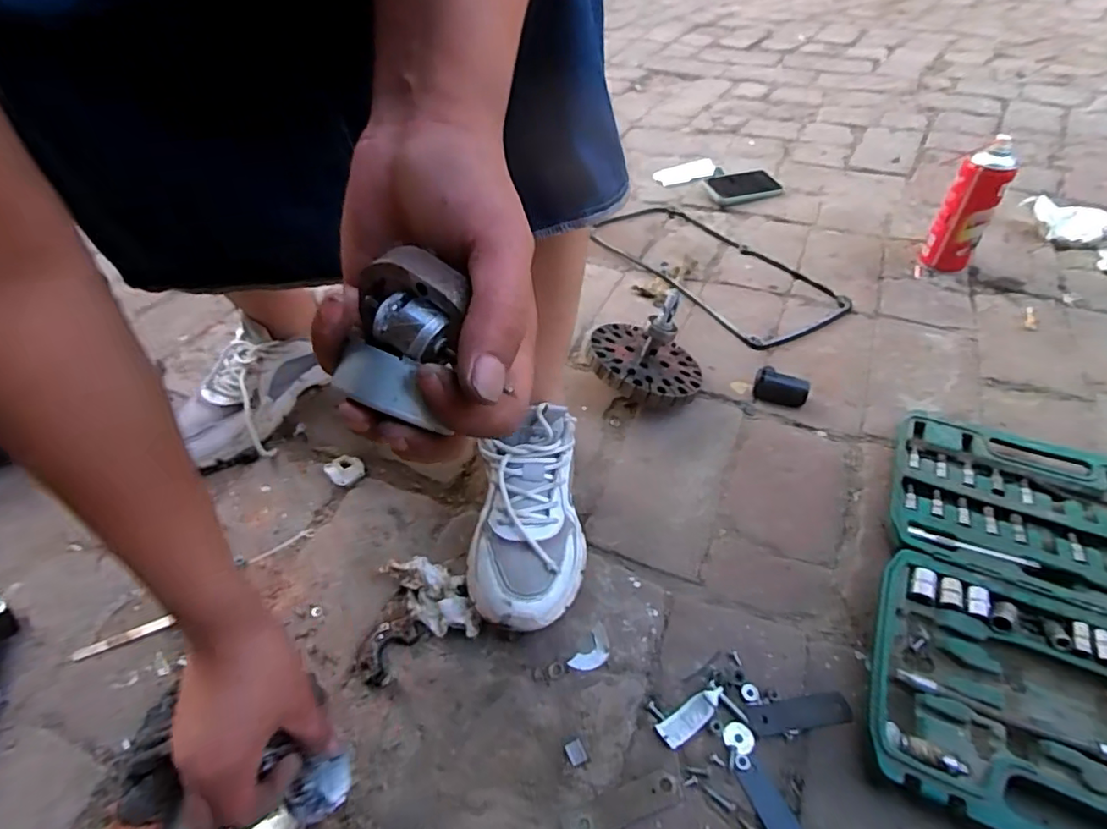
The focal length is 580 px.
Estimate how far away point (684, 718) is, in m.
0.442
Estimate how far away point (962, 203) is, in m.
0.782
